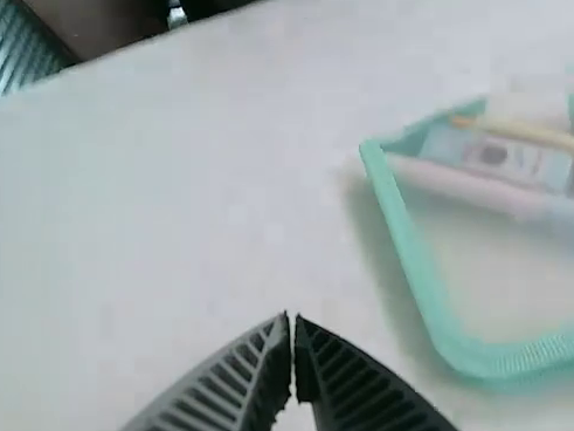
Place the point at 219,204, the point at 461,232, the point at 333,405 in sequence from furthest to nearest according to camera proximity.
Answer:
the point at 219,204 → the point at 461,232 → the point at 333,405

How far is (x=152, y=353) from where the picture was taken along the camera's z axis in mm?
265

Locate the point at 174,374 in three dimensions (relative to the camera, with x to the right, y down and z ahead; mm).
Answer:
(-53, 75, 252)

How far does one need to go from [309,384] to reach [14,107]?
1.480 ft

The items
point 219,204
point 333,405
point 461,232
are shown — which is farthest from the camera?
point 219,204

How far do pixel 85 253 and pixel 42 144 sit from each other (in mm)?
140

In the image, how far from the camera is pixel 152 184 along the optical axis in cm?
34.7

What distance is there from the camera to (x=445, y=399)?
0.664ft

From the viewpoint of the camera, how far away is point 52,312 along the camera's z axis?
306 millimetres

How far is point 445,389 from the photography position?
0.205 metres

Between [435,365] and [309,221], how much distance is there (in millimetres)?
104

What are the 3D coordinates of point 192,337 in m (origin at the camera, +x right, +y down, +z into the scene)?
(-0.046, 0.060, 0.262)

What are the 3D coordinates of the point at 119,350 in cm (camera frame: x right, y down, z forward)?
(-8.4, 6.8, 27.2)

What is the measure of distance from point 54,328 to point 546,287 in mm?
251

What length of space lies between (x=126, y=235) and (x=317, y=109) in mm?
141

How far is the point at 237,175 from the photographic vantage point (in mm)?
325

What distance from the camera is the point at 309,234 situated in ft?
0.910

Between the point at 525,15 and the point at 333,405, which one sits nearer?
the point at 333,405

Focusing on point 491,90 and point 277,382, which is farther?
point 491,90

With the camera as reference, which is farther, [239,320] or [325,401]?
[239,320]

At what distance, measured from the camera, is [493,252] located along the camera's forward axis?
23.4cm

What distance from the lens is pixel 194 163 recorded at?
34.7cm

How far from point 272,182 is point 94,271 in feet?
0.379
